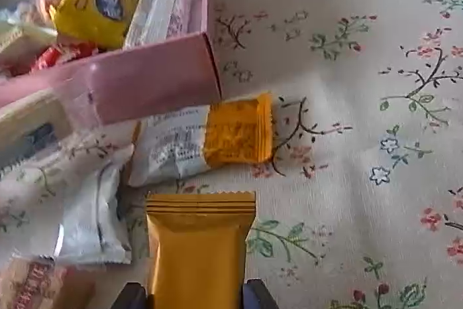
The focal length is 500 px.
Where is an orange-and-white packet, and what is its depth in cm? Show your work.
Position in the image: (203, 141)
Opposite edges: (133, 155), (272, 125)
Size in pixels = sqrt((272 - 133)^2 + (155 - 125)^2) = 142 px
Actual size ≈ 6.7 cm
Distance from the camera = focal length * actual size / size in pixels = 500 * 6.7 / 142 = 23.6 cm
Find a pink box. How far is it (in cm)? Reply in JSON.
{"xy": [150, 81], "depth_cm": 24.8}
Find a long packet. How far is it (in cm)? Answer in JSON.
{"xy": [24, 128], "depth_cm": 22.6}
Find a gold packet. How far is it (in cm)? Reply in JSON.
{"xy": [197, 267], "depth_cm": 13.2}
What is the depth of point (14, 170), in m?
0.265
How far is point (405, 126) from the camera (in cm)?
21.1
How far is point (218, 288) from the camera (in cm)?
12.7
